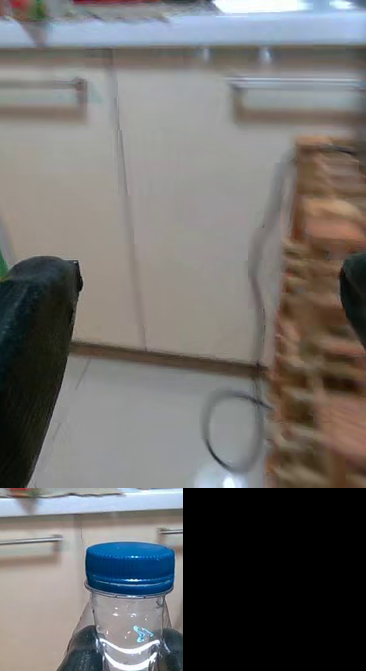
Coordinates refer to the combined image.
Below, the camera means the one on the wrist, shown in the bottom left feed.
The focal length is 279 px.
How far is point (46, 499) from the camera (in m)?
0.569
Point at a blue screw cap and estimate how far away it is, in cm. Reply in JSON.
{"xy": [130, 566], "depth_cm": 7.5}
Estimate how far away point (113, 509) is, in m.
0.603
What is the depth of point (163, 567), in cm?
7.8
